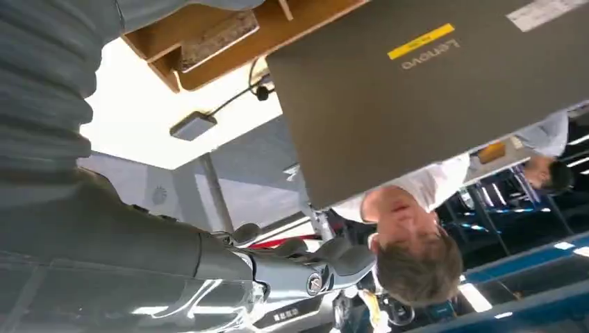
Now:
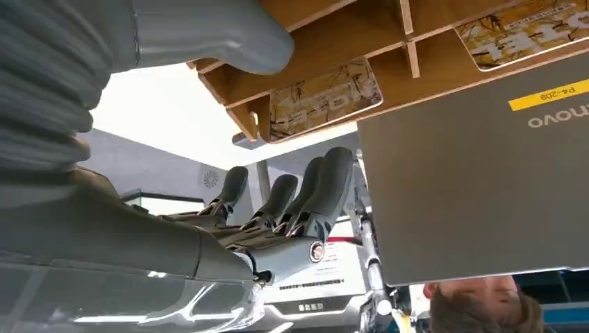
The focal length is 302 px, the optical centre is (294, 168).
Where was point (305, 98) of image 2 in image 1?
[207, 40]
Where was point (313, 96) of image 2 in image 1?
[213, 37]
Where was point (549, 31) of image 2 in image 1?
out of view
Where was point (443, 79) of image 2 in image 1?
[310, 18]
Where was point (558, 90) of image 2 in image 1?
[419, 39]
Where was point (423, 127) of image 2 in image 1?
[328, 84]
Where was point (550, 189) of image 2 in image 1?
[422, 111]
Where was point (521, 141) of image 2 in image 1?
[399, 80]
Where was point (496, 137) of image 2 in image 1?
[382, 81]
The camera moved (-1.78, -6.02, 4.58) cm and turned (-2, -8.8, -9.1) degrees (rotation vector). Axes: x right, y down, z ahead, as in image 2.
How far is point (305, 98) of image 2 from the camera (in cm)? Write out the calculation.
In image 1: (207, 40)
Lens distortion: small
With the camera's turn undone = (207, 40) rotated by (2, 8.8, 9.1) degrees = (276, 23)
Disparity in y = 23 − 98 = -75 px
Pixels from centre = 23 − 168 = -145 px
Depth = (focal length × move down − pixels from centre × move ahead) ÷ disparity = (302 × (-6.02) − (-145) × 4.58) ÷ (-75) = (-1818.04 − (-664.1)) ÷ (-75) = -1153.94 ÷ (-75) = 15.4 cm
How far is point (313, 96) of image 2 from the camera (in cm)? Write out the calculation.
In image 1: (213, 37)
Lens distortion: small
With the camera's turn undone = (213, 37) rotated by (2, 8.8, 9.1) degrees = (282, 20)
Disparity in y = 20 − 96 = -76 px
Pixels from centre = 20 − 168 = -148 px
Depth = (focal length × move down − pixels from centre × move ahead) ÷ disparity = (302 × (-6.02) − (-148) × 4.58) ÷ (-76) = (-1818.04 − (-677.84)) ÷ (-76) = -1140.2 ÷ (-76) = 15.0 cm
